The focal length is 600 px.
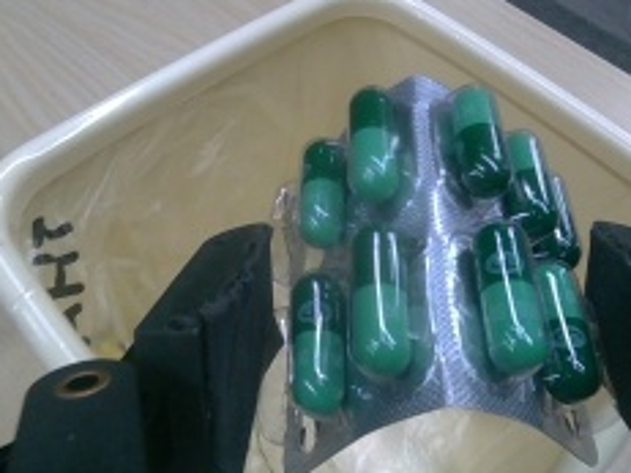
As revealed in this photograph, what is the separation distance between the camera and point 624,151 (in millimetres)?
171

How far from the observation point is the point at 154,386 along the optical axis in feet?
0.234

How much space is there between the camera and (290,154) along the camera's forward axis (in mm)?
250

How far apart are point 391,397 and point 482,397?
0.039ft

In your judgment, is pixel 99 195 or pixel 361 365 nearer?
pixel 361 365

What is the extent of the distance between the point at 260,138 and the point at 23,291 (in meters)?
0.110

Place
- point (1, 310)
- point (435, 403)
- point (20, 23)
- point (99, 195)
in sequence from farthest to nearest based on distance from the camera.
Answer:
1. point (20, 23)
2. point (1, 310)
3. point (99, 195)
4. point (435, 403)

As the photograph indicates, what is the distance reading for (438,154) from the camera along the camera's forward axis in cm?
9.6

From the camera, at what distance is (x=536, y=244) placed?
0.302 ft

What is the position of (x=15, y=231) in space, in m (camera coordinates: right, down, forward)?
(-0.074, -0.002, 0.156)

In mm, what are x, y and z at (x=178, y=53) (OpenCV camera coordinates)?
(-91, -124, 410)

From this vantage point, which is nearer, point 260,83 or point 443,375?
point 443,375

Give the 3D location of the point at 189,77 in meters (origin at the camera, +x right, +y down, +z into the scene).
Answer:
(-0.037, -0.048, 0.183)

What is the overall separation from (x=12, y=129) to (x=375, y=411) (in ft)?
1.167

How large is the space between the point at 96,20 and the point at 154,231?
27.9cm

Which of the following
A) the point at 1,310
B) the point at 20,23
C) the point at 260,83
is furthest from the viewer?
the point at 20,23

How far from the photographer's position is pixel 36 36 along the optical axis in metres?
0.415

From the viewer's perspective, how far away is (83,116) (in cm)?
16.9

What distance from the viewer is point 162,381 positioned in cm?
7.1

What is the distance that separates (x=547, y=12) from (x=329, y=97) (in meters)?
1.495

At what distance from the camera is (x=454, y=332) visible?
0.081 meters

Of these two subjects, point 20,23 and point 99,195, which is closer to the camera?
point 99,195
